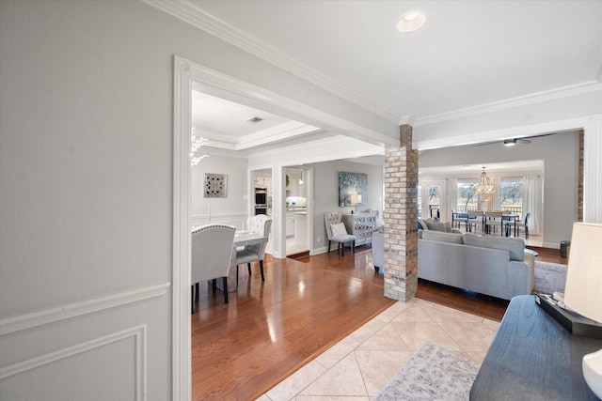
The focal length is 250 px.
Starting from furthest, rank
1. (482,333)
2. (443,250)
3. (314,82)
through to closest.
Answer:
(443,250), (482,333), (314,82)

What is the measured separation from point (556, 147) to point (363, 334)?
707cm

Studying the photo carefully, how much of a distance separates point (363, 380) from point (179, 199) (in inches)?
73.5

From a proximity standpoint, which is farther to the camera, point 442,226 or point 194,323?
point 442,226

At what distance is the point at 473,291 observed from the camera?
3697 millimetres

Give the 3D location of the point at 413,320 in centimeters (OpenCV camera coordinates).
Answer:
(125, 134, 283)

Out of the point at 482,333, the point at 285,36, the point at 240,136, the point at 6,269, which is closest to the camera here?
the point at 6,269

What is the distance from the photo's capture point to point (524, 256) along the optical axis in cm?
332

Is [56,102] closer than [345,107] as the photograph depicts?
Yes

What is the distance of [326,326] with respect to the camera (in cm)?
274

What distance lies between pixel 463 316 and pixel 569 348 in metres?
2.13

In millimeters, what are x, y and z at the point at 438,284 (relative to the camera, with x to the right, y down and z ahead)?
(2222, 1350, 4090)

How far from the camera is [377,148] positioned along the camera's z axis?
12.8 ft

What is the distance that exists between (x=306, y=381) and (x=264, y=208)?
603 centimetres

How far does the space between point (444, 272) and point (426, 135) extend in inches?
80.3

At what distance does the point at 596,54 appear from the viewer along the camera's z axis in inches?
71.8

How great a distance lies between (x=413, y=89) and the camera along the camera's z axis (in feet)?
7.94

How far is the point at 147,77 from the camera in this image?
4.01 feet

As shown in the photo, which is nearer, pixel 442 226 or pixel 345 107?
pixel 345 107

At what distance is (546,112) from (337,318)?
3.02m

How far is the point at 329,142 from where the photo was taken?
15.0 feet

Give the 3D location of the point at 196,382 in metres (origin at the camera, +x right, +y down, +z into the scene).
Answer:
(-0.79, 1.37, 1.90)

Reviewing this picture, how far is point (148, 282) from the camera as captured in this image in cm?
122
